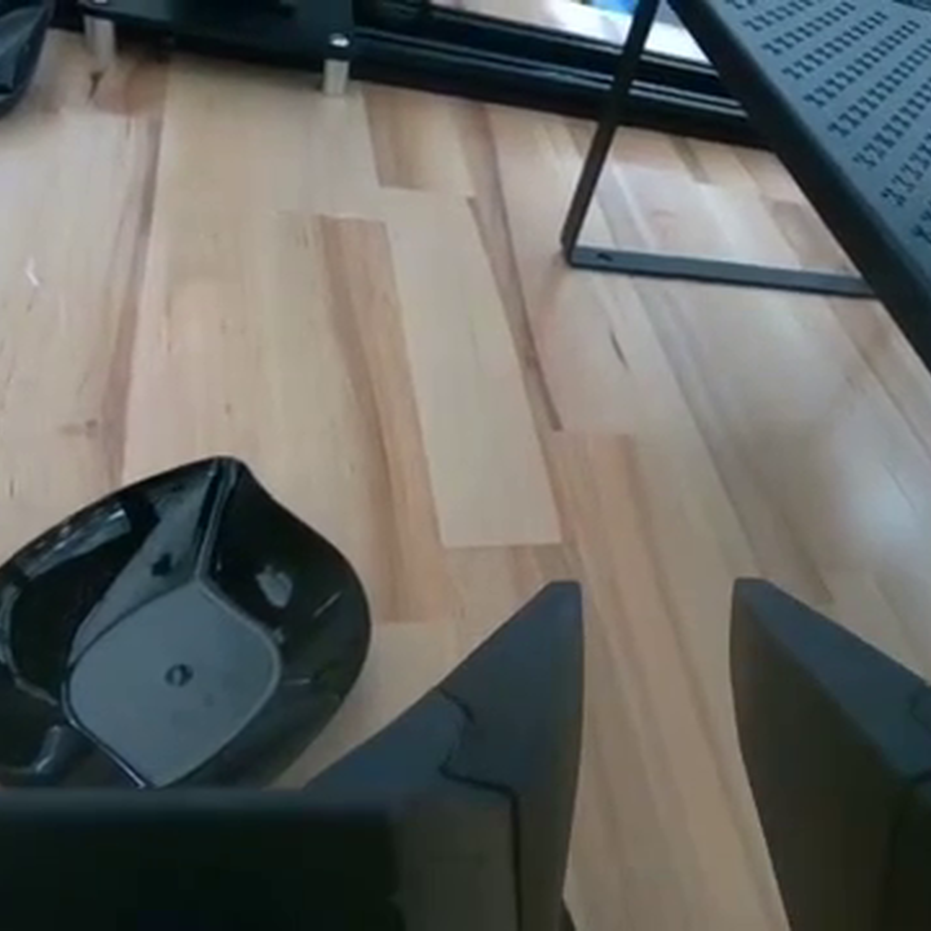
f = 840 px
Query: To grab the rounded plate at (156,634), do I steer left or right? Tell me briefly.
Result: Looks like left.
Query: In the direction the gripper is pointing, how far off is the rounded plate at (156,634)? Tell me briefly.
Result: It's 9.3 cm.
